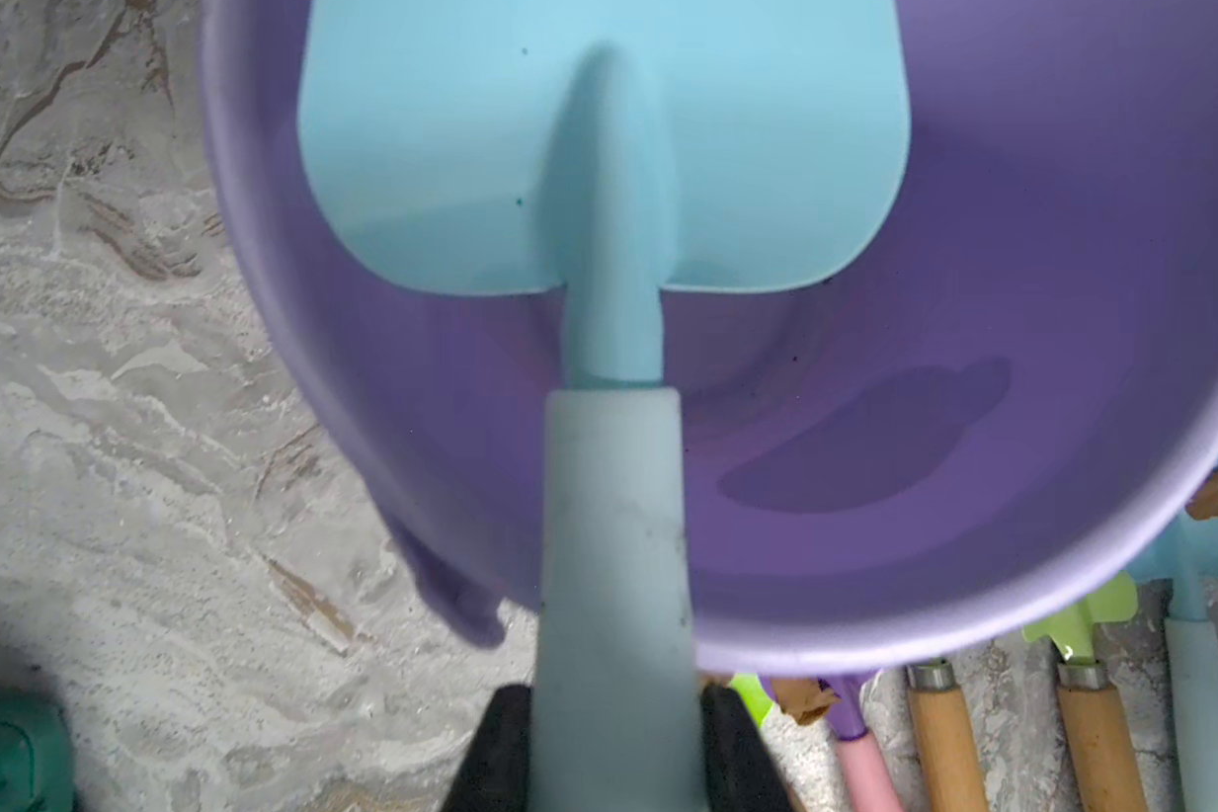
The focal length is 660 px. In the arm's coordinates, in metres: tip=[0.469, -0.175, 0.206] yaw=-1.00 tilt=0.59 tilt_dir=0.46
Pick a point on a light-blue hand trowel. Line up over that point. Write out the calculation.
Light-blue hand trowel: at (608, 81)
Spot straight below the gripper: (631, 732)
Gap right in the picture ≈ -0.002 m
Gap up in the picture ≈ 0.093 m
Picture right, in the arm's axes = (cos(yaw), sin(yaw)) = (cos(-1.00), sin(-1.00)) = (0.540, -0.841)
Picture up, in the arm's axes = (-sin(yaw), cos(yaw)) = (0.841, 0.540)
Move = gap right × picture right + gap up × picture up = -0.002 × (0.540, -0.841) + 0.093 × (0.841, 0.540) = (0.077, 0.052) m
Target = tip + move = (0.469, -0.175) + (0.077, 0.052) = (0.546, -0.123) m
Length of the move = √(0.077² + 0.052²) = 0.093 m
Lined up before the move (within 0.02 m)? 0.093 ≥ 0.02, so no
